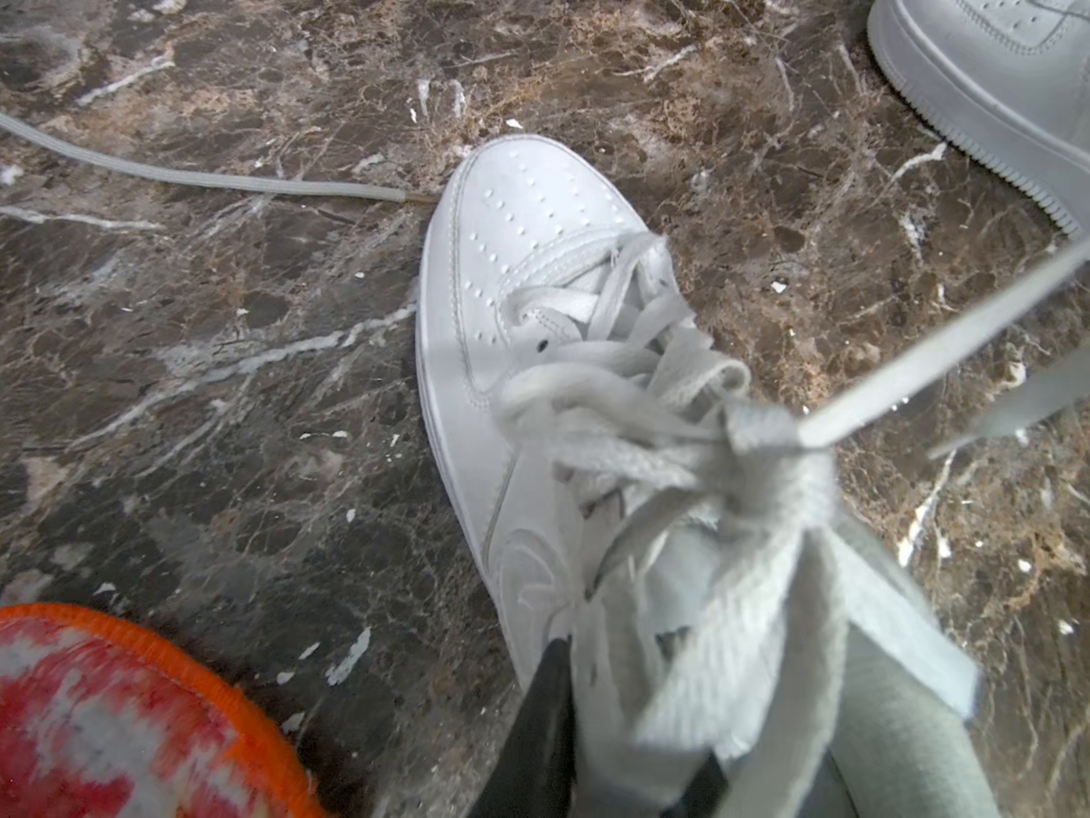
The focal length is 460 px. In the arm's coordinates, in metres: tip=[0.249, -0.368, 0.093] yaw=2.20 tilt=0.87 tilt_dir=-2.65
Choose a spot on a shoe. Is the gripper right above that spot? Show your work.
Shoe: pixel (1081, 92)
Going straight down, the gripper lands at: (600, 656)
Offset right in the picture ≈ 0.257 m
Offset up in the picture ≈ 0.237 m
Picture right, in the arm's axes = (cos(yaw), sin(yaw)) = (cos(2.20), sin(2.20)) = (-0.589, 0.808)
Picture up, in the arm's axes = (-sin(yaw), cos(yaw)) = (-0.808, -0.589)
Move = offset right · picture right + offset up · picture up = 0.257 · (-0.589, 0.808) + 0.237 · (-0.808, -0.589) = (-0.343, 0.068) m
Goal = tip + move = (0.249, -0.368) + (-0.343, 0.068) = (-0.094, -0.300) m
Distance to move = √((-0.343)² + 0.068²) = 0.350 m
Lined up (within 0.02 m)? 0.350 ≥ 0.02, so no
